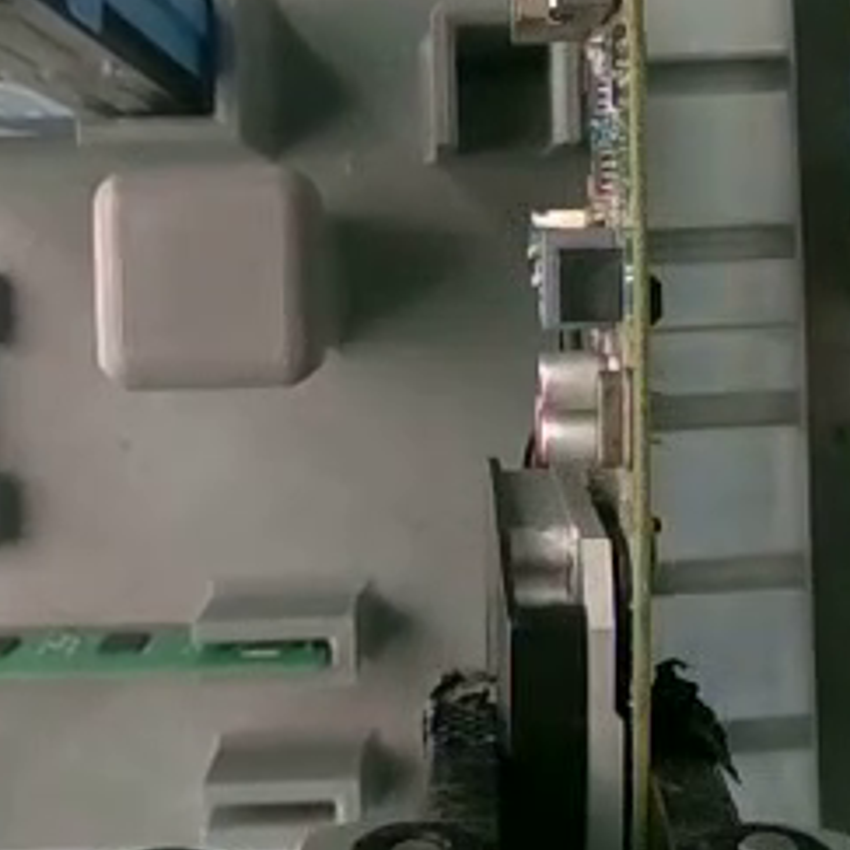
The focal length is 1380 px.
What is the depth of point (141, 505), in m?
0.322
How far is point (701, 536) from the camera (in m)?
0.331
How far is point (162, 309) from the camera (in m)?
0.181
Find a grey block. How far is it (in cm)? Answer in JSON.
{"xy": [215, 288], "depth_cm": 18.1}
